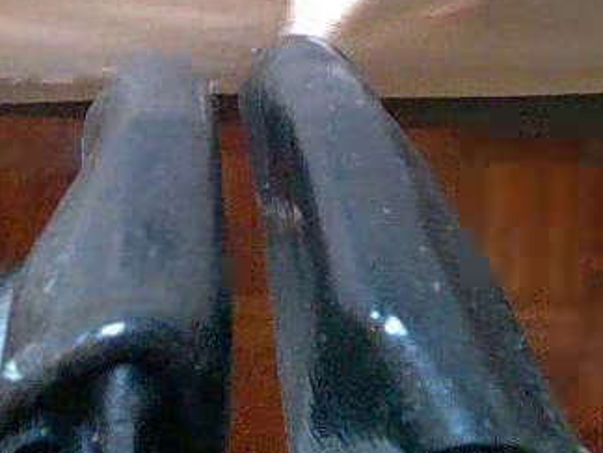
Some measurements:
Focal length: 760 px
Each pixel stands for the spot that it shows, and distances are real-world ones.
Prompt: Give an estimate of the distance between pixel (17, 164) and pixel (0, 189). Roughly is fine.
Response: 27 mm

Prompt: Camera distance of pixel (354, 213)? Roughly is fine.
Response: 65 mm

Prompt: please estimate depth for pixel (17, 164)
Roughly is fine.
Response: 664 mm

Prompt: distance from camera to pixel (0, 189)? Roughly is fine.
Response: 664 mm

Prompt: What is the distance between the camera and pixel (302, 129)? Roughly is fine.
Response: 72 mm

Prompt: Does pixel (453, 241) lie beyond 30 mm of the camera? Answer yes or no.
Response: Yes

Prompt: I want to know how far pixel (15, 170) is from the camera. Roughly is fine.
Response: 664 mm

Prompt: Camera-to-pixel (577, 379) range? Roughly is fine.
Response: 817 mm

